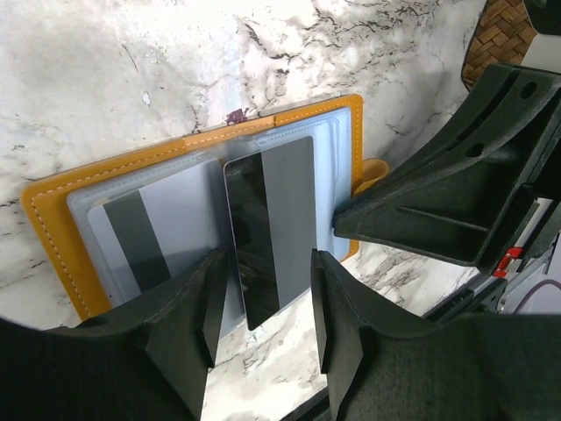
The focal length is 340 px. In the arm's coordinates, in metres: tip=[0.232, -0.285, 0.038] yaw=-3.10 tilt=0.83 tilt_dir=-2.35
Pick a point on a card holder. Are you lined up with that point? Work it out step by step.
Card holder: pixel (308, 110)
Where the gripper would land, going straight down: (252, 249)
Offset right in the picture ≈ 0.044 m
Offset up in the picture ≈ 0.059 m
Picture right, in the arm's axes = (cos(yaw), sin(yaw)) = (cos(-3.10), sin(-3.10)) = (-0.999, -0.042)
Picture up, in the arm's axes = (-sin(yaw), cos(yaw)) = (0.042, -0.999)
Move = offset right × picture right + offset up × picture up = 0.044 × (-0.999, -0.042) + 0.059 × (0.042, -0.999) = (-0.041, -0.061) m
Goal = tip + move = (0.232, -0.285) + (-0.041, -0.061) = (0.191, -0.346) m
Distance to move = √((-0.041)² + (-0.061)²) = 0.073 m
Lined up (within 0.02 m)? 0.073 ≥ 0.02, so no
